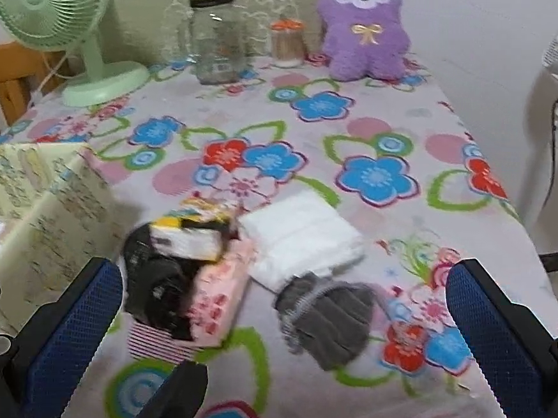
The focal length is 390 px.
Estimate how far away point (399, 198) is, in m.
0.345
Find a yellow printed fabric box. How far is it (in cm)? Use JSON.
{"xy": [55, 216], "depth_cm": 22.3}
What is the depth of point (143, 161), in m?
0.435
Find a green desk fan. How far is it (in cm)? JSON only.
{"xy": [50, 0], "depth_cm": 47.0}
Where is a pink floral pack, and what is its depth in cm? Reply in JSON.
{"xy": [221, 294], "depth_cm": 24.6}
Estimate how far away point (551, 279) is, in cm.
101.1
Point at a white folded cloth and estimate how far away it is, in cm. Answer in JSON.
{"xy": [301, 238], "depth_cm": 26.9}
